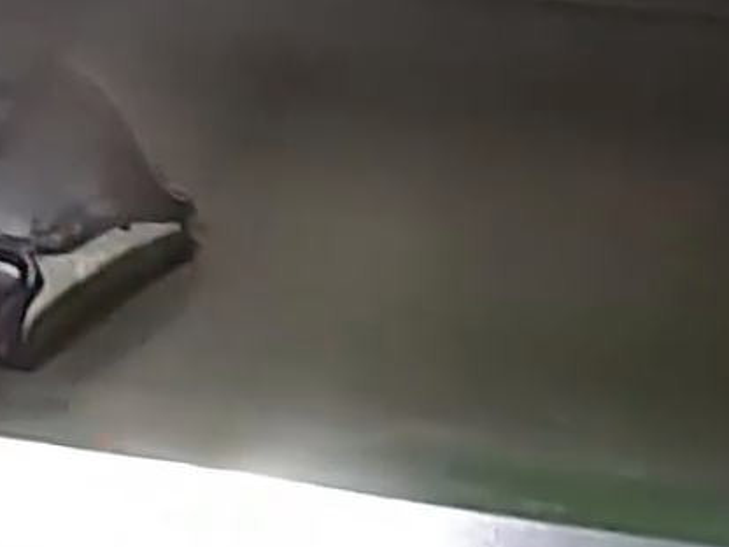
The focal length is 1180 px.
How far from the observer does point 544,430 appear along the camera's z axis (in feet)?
2.917

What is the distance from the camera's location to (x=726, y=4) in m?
0.872

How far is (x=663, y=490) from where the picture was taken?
0.854m

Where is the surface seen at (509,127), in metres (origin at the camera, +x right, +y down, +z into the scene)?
(0.109, -0.114, 0.909)

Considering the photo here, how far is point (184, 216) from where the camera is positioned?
2.210 ft

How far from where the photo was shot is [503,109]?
910mm

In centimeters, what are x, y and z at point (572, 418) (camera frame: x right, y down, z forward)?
(14.7, 10.1, 88.4)

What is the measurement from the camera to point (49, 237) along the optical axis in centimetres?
64.1

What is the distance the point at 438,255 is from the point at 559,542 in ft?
1.208

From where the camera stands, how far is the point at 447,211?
2.999ft

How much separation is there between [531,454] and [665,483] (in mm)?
92

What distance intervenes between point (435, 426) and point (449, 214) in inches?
6.24

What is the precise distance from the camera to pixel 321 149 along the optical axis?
0.908 m

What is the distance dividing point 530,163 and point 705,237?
13.5 centimetres

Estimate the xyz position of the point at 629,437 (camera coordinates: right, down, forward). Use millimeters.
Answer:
(184, 112, 870)

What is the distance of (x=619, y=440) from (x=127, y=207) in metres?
0.406

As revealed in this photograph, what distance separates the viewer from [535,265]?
2.953 feet
